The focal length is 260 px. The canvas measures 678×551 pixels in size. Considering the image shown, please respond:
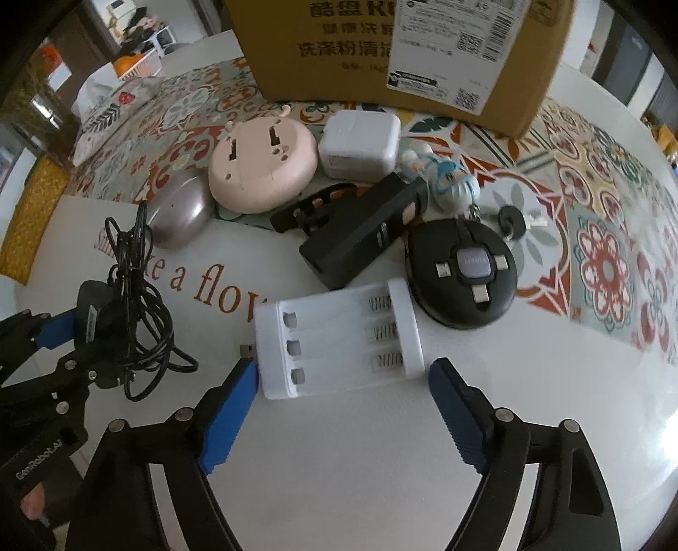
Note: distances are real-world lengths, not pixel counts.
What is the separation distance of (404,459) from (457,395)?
5.4cm

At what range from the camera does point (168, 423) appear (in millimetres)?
63

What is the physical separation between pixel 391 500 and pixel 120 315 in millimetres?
170

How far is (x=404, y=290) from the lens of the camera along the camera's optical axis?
0.115 m

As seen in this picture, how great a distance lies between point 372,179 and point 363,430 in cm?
13.8

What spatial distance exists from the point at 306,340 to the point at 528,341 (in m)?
0.119

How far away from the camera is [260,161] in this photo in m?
0.127

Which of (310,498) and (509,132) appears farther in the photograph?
(509,132)

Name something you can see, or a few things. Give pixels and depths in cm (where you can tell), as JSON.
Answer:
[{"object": "round black gadget", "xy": [462, 271], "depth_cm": 10.3}, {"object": "round pink case", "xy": [263, 165], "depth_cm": 12.6}, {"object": "long black block", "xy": [360, 233], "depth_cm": 11.3}, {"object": "big brown cardboard box", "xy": [360, 47]}, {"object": "white table", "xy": [382, 466], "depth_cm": 10.8}, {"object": "white square plug", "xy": [360, 140], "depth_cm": 12.9}]

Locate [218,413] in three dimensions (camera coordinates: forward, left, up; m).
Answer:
(0.072, 0.041, -0.040)

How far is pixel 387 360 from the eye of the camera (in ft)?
0.378

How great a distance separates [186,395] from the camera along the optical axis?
0.129 metres

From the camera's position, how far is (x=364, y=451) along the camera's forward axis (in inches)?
4.40

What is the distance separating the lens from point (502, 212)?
0.131 m

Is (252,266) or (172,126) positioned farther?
(172,126)

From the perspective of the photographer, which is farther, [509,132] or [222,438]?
[509,132]

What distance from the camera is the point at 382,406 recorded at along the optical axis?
0.117 metres

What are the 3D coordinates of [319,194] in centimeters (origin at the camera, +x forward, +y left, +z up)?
(13.7, 1.3, 5.3)
